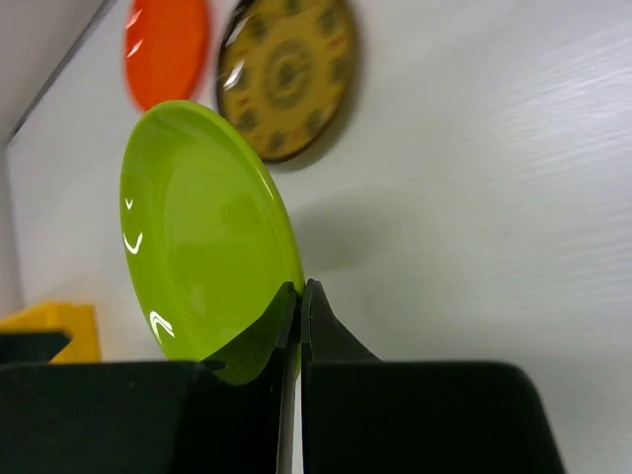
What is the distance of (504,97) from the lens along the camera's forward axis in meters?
0.217

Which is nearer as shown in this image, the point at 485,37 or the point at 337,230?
the point at 485,37

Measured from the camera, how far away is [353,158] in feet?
0.921

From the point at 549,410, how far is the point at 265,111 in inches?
11.31

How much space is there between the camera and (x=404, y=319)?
10.27 inches

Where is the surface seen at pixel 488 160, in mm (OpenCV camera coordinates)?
(98, -46, 224)

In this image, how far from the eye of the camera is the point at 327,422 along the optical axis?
0.030m

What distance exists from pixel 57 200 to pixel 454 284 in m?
0.660

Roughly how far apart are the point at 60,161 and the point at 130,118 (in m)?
0.240

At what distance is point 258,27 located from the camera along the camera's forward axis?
1.060ft

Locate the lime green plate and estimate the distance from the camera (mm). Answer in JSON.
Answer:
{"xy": [197, 237], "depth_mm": 202}

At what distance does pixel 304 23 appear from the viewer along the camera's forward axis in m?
0.294

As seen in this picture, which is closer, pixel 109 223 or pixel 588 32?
pixel 588 32

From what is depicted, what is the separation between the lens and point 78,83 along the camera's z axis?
22.39 inches

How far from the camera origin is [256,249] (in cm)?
17.4

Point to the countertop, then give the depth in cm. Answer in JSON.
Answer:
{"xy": [474, 197], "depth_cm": 22.9}

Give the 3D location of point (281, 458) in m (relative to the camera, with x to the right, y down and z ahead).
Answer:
(-0.007, 0.040, 0.071)

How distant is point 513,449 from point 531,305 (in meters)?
0.212
